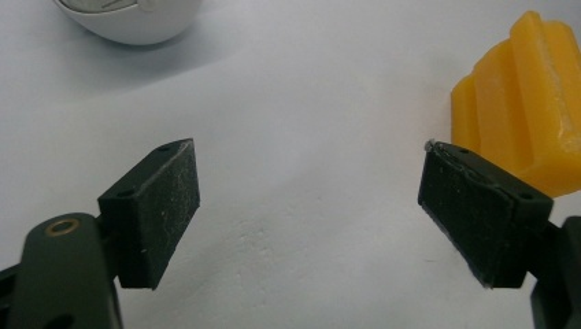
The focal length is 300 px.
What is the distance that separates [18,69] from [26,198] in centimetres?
8.8

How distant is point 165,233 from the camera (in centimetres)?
8.2

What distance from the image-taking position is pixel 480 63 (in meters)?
0.20

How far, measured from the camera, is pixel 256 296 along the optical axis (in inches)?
5.37

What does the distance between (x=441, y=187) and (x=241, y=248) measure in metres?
0.10

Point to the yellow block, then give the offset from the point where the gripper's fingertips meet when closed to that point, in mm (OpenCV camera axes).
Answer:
(532, 117), offset (111, -18, 33)

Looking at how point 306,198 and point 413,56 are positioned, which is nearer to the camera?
point 306,198

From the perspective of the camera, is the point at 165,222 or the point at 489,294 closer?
the point at 165,222

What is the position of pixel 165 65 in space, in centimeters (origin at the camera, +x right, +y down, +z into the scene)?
(-8.3, -6.6, 19.6)

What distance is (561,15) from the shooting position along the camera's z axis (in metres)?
0.33

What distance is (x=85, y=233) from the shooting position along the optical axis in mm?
66

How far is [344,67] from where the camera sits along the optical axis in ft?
0.73

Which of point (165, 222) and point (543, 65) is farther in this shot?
point (543, 65)

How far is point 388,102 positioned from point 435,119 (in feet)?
0.12

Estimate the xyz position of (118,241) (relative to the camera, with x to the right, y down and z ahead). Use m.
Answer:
(-0.042, 0.019, 0.072)

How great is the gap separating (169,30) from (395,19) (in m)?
0.20

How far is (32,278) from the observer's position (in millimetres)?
55

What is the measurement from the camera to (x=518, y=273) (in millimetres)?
73
